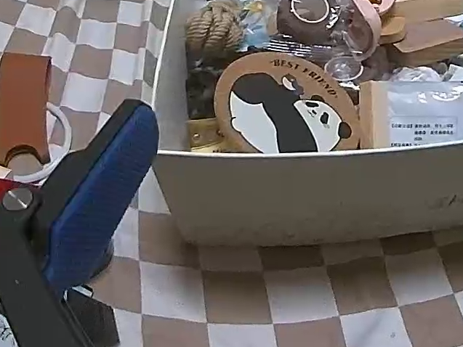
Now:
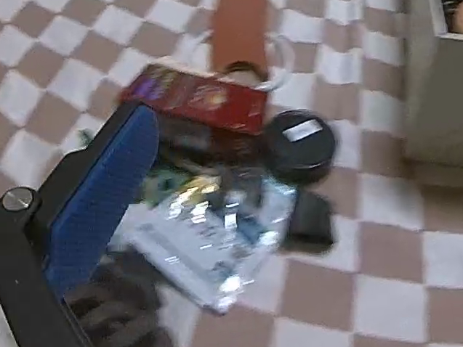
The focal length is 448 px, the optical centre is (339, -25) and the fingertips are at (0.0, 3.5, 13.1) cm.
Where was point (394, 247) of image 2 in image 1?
[180, 341]
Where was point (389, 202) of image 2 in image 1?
[171, 293]
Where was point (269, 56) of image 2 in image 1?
[50, 134]
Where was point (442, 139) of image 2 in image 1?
[210, 229]
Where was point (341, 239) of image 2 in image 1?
[126, 336]
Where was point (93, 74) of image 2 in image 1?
out of view
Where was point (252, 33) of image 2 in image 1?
[32, 109]
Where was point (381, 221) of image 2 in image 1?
[164, 314]
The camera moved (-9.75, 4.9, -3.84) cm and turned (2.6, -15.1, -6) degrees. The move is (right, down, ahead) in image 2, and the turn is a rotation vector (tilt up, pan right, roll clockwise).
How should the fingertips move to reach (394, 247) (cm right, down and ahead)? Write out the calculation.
Same point in image 1: (180, 341)
Lens distortion: too large to triangulate
Depth ≈ 22.9 cm
Right of the camera ≈ 3.2 cm
Down from the camera ≈ 16.1 cm
From the fingertips = (right, down, depth) - fingertips = (3.2, 16.1, 22.9) - (0.0, 3.5, 13.1) = (3.2, 12.6, 9.8) cm
Would the fingertips close on that exact spot? no
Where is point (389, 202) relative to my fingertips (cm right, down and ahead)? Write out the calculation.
Same point in image 1: (171, 293)
Lens distortion: too large to triangulate
Depth ≈ 25.7 cm
Right of the camera ≈ 3.1 cm
Down from the camera ≈ 14.4 cm
From the fingertips = (right, down, depth) - fingertips = (3.1, 14.4, 25.7) - (0.0, 3.5, 13.1) = (3.1, 10.9, 12.6) cm
Would the fingertips close on that exact spot? no
